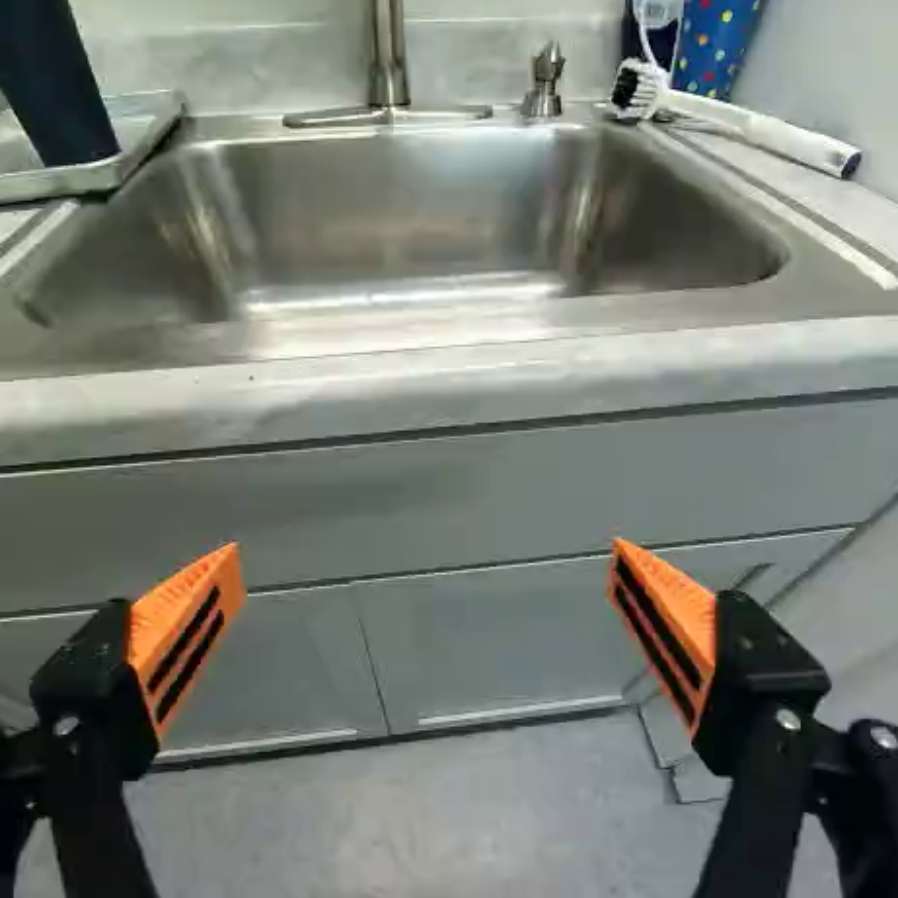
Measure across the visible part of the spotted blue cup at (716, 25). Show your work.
Actual span ≈ 7.5 cm
Opposite edges: (683, 20), (752, 32)
Span in the image = √((752 - 683)² + (32 - 20)²) = 70 px
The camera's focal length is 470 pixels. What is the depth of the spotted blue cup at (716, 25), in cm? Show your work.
Distance from the camera = focal length × actual span / span in the image = 470 × 7.5 / 70 = 50.4 cm
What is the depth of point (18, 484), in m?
0.249
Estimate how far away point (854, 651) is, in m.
0.472
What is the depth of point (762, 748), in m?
0.098
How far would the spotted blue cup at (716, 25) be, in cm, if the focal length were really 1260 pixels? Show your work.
Distance from the camera = focal length × actual span / span in the image = 1260 × 7.5 / 70 = 135.0 cm
